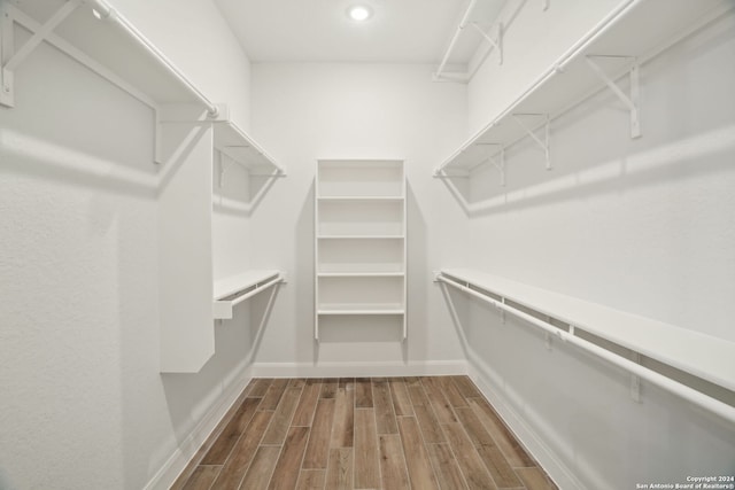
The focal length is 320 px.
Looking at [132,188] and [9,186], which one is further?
[132,188]

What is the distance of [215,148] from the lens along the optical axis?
6.83 ft

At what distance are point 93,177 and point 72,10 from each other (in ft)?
1.65

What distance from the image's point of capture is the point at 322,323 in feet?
9.04

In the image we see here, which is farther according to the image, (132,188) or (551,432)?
(551,432)

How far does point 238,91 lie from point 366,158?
1.10 m

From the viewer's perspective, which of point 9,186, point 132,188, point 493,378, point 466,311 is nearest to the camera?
point 9,186

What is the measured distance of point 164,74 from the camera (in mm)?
1164

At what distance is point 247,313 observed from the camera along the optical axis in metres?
2.65

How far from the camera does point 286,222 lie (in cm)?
275

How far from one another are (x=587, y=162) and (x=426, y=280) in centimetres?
164

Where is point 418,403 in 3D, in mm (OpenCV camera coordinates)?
(363, 1124, 2289)

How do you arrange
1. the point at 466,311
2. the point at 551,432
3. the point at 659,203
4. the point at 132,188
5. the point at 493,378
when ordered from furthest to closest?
the point at 466,311 → the point at 493,378 → the point at 551,432 → the point at 132,188 → the point at 659,203

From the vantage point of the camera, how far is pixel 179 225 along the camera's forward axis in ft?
4.67

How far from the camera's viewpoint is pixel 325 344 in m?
2.75

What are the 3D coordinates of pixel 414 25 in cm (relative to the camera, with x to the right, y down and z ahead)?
(33, -157, 232)

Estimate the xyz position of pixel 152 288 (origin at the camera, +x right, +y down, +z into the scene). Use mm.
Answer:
(-934, 189, 1399)

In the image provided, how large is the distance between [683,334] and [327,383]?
2.26 m

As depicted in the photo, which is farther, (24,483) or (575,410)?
(575,410)

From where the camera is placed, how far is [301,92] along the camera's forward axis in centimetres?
276

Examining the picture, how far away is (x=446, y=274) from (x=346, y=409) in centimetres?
131

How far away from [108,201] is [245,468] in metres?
1.41

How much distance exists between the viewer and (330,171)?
273 cm
